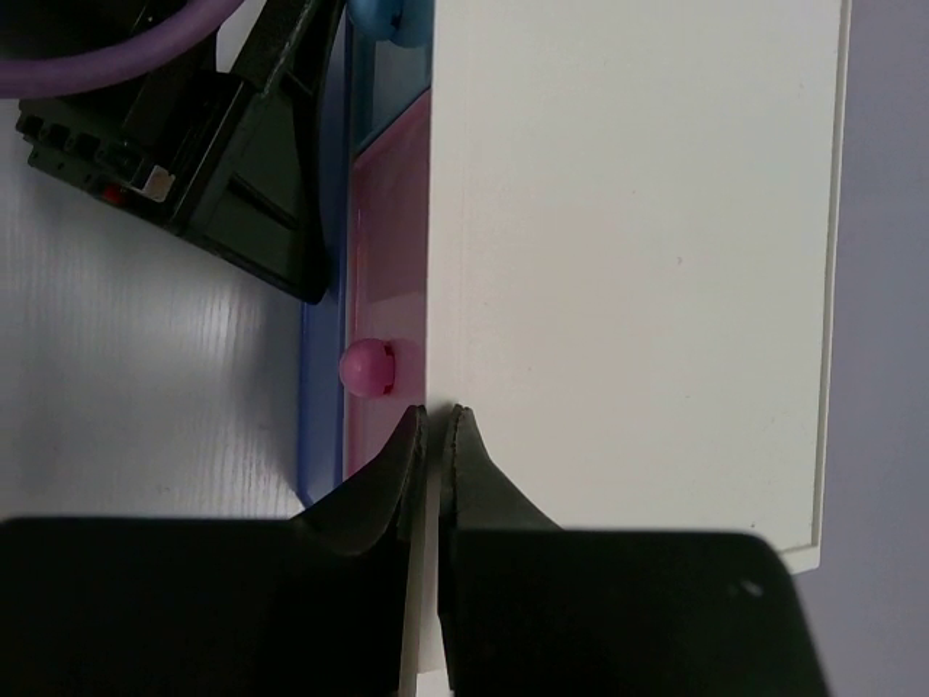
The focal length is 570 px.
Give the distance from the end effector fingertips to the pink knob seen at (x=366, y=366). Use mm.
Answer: That's about 34 millimeters.
